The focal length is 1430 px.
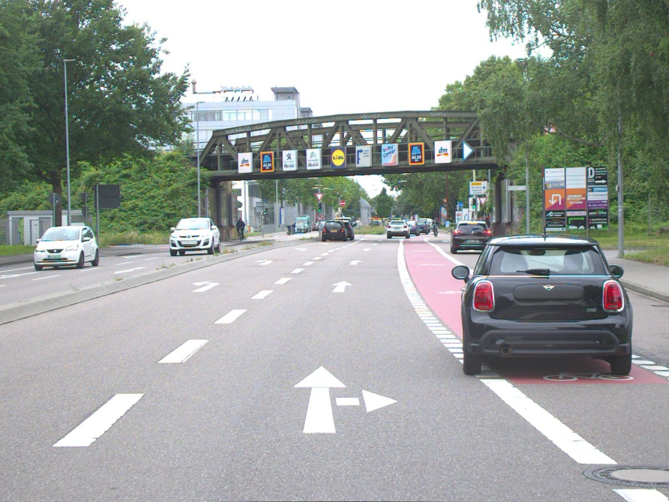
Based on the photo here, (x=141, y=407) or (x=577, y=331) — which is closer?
(x=141, y=407)

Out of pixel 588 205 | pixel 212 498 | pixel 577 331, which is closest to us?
pixel 212 498

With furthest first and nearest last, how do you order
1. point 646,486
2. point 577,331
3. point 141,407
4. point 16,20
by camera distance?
point 16,20 → point 577,331 → point 141,407 → point 646,486

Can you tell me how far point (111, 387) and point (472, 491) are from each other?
578 centimetres

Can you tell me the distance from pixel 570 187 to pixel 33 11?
29778mm

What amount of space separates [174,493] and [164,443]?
1736 millimetres

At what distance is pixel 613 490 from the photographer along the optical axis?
8.23m

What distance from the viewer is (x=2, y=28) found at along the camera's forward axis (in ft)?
209

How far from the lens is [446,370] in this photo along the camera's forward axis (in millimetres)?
14889

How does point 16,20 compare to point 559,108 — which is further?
point 16,20

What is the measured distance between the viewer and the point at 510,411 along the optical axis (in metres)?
11.6

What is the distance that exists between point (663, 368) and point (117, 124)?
219 ft

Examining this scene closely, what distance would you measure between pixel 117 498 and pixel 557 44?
2271 inches

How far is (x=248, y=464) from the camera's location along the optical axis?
29.8 ft

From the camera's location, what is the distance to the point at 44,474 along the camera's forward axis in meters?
8.67

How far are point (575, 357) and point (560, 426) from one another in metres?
2.66

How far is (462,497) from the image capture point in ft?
26.5

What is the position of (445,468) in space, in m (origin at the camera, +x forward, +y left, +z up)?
(9.01, -0.70, -1.36)

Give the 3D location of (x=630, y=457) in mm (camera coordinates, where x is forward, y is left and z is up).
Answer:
(9409, -1940, -1347)

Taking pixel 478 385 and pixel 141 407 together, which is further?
pixel 478 385

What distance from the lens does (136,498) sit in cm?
789

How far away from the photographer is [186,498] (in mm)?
7938

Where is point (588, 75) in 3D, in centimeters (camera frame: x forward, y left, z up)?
(6128, -1085, 744)
